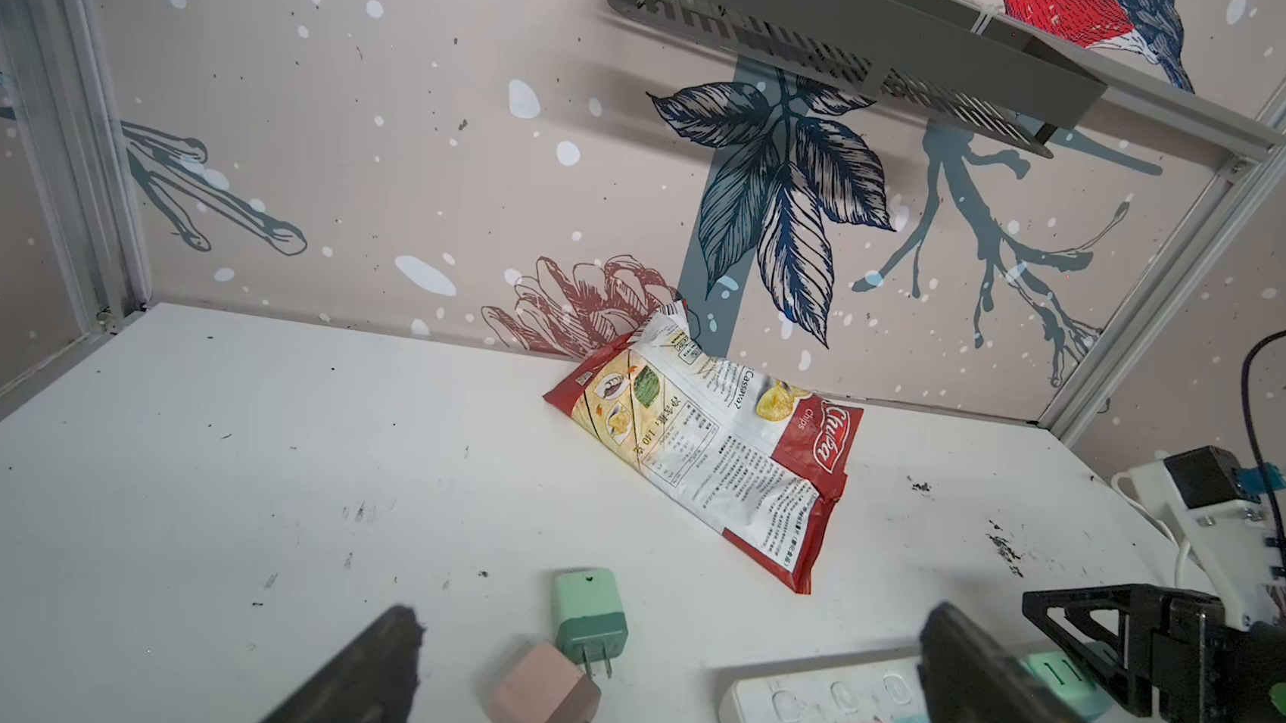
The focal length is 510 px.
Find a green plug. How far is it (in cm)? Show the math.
Location: (589, 614)
Endpoints: (552, 623), (626, 620)
Size in pixels = sqrt((626 - 552)^2 + (623 - 620)^2) = 74 px
Real size: about 4.5 cm
Distance = focal length * real size / size in pixels = 510 * 4.5 / 74 = 31.0 cm
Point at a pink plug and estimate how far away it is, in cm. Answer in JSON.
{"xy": [546, 708], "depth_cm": 26.6}
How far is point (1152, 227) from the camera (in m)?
0.677
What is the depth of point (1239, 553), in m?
0.289
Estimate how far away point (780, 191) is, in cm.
58.5
